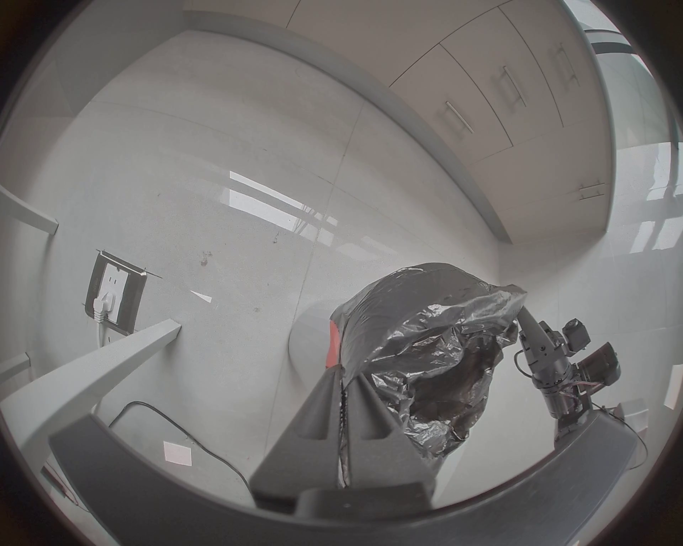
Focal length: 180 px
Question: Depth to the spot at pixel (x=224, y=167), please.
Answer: Around 30.1 centimetres

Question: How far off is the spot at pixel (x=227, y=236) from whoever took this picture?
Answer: Around 30.1 centimetres

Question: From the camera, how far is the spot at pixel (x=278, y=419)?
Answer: Around 30.7 centimetres

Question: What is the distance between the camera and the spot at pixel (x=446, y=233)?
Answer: Around 66.9 centimetres

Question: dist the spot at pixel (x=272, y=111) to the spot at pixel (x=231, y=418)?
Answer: Around 69.2 centimetres

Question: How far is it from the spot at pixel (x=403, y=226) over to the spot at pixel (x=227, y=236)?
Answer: Around 46.9 centimetres

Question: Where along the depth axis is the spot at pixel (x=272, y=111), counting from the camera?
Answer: Around 35.2 centimetres

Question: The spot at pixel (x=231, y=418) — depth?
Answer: Around 26.3 centimetres

